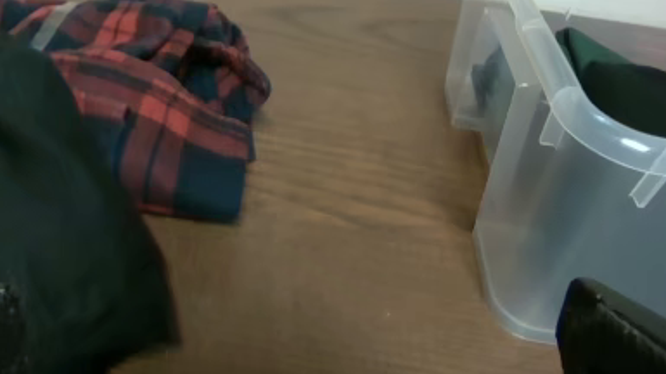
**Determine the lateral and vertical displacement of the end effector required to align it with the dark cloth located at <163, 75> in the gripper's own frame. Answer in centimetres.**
Move the gripper 6.5 cm to the left and 4.7 cm down.

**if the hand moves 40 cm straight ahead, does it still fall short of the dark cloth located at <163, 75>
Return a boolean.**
false

